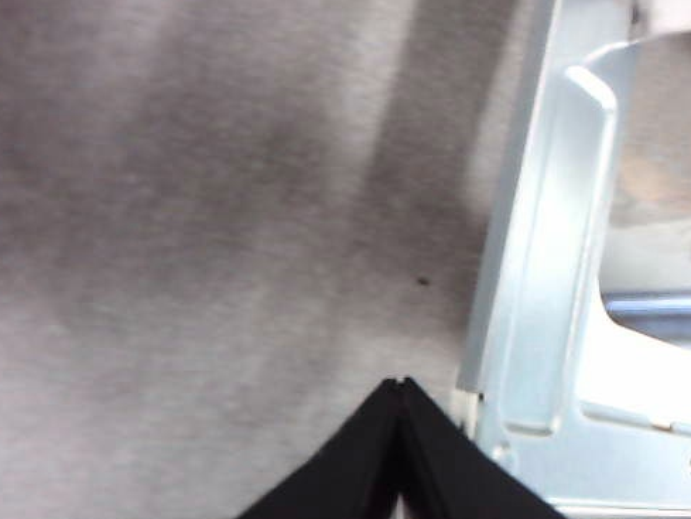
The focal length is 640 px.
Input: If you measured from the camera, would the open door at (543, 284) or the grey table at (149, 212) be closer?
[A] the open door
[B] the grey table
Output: A
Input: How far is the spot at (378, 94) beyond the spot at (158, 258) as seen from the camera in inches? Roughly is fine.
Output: 1 inch.
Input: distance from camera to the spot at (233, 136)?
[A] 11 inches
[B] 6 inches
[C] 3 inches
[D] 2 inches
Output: B
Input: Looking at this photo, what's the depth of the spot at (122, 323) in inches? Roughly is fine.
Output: 6 inches.
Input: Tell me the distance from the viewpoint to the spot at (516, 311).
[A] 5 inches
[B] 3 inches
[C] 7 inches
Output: A
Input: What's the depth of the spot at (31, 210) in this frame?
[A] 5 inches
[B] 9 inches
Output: A
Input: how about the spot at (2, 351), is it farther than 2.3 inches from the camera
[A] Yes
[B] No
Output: A
